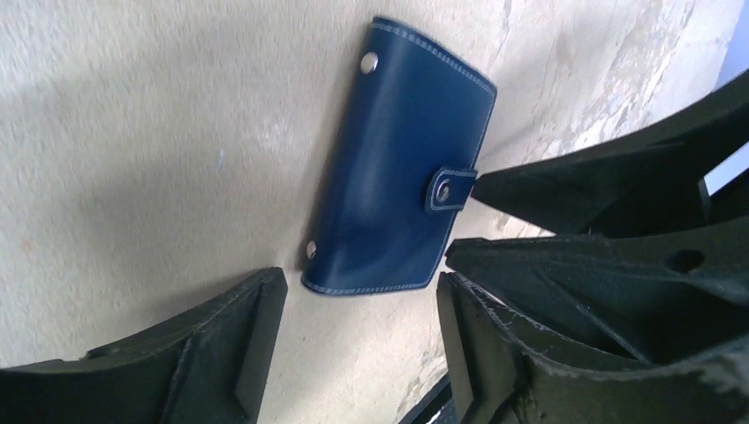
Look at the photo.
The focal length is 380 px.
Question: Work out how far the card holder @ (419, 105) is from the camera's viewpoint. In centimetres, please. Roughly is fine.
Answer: 15

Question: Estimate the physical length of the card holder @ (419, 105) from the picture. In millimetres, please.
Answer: 106

